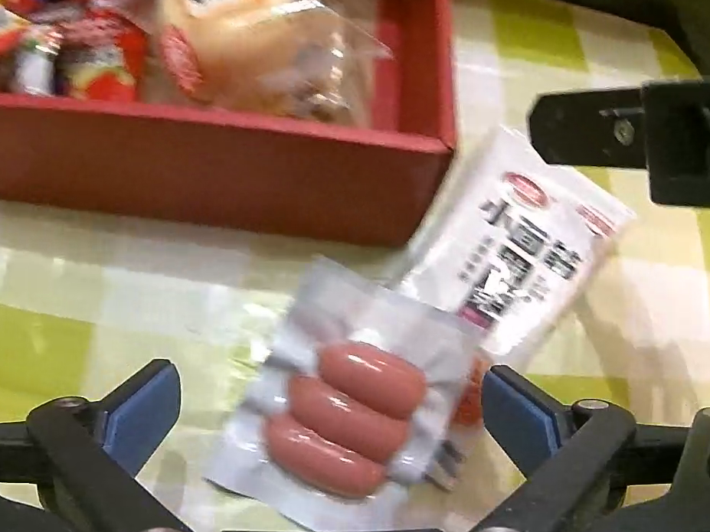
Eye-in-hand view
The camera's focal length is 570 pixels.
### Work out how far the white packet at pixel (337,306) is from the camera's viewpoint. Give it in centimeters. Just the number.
18.9

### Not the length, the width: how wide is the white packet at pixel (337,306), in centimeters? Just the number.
6.8

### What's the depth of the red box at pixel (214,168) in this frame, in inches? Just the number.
7.6

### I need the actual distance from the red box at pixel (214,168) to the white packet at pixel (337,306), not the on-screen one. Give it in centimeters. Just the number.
6.3

